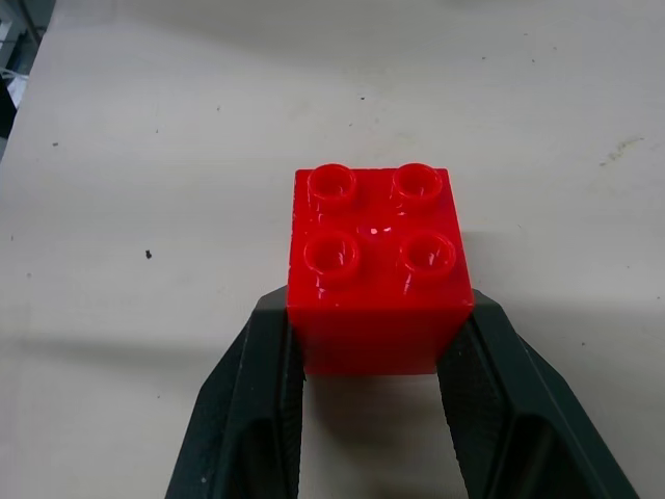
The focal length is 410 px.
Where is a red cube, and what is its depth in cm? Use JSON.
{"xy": [379, 295], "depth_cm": 6.9}
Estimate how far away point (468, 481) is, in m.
0.072
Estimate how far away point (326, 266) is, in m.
0.072
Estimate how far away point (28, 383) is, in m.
0.103
